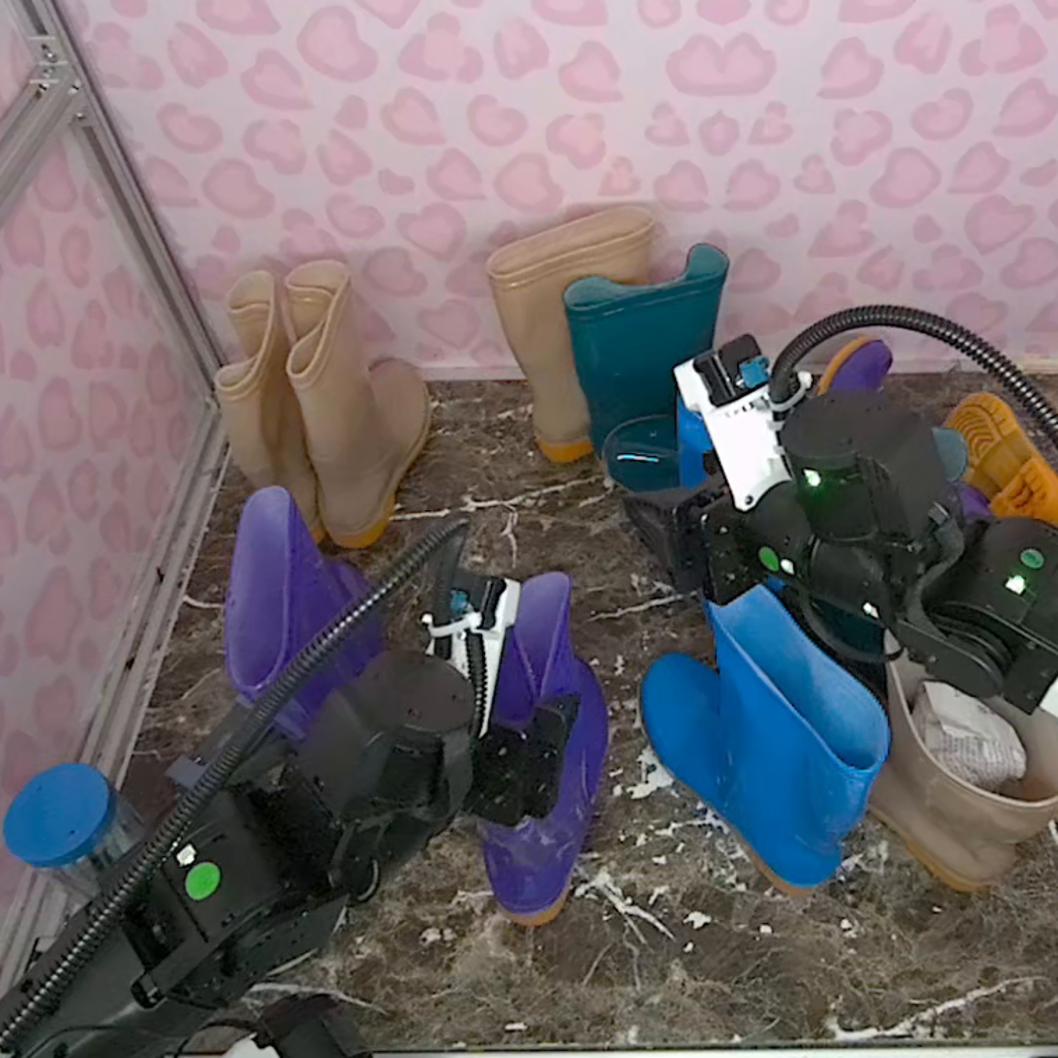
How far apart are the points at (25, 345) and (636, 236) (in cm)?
55.9
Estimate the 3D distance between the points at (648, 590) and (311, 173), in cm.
54.7
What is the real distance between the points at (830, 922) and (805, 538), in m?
0.434
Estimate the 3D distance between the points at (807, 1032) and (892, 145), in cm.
80.4
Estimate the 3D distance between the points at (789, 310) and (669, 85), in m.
0.312
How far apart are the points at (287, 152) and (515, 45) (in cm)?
26.4
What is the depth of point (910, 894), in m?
0.856
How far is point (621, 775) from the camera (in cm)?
92.3
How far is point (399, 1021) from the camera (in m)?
0.798
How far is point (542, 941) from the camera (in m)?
0.834
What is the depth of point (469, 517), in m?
1.120
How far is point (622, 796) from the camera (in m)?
0.911
